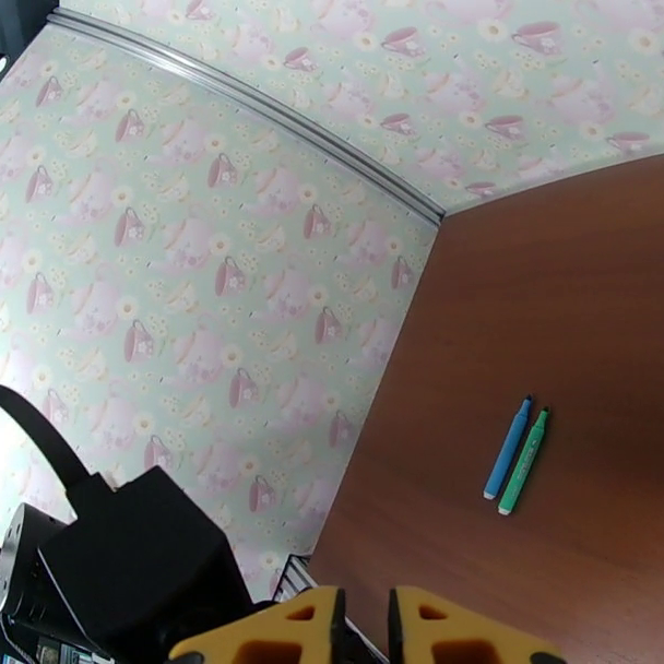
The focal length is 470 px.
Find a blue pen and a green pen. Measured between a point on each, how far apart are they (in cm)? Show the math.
Blue pen: at (505, 458), depth: about 48.3 cm
Green pen: at (532, 443), depth: about 46.1 cm
Gap across the image: about 3.0 cm
Depth gap = 48.3 - 46.1 = 2.2 cm
Total distance = sqrt(gap across the image^2 + depth gap^2) = sqrt(3.0^2 + 2.2^2) = 3.7 cm
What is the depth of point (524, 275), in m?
0.59
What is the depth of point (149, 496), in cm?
9.6
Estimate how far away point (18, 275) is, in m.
0.55
